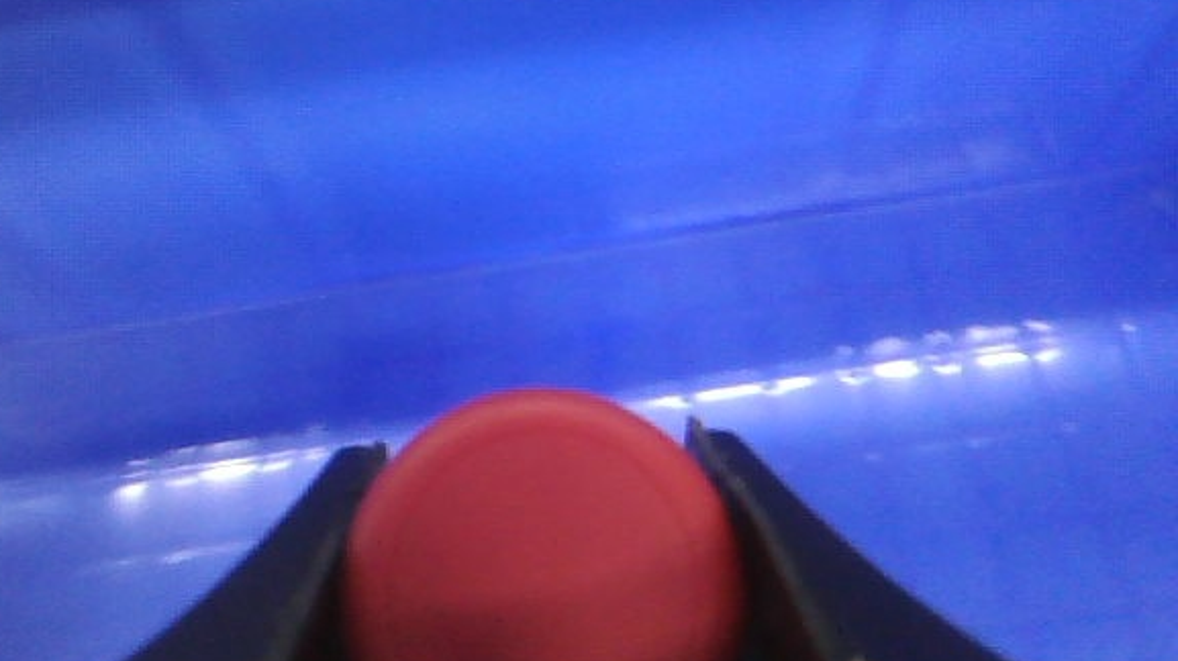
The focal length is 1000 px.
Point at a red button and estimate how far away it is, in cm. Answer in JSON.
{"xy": [546, 568], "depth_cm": 8.9}
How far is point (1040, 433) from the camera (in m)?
0.248
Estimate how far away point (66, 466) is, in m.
0.274
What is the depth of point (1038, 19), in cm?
21.6
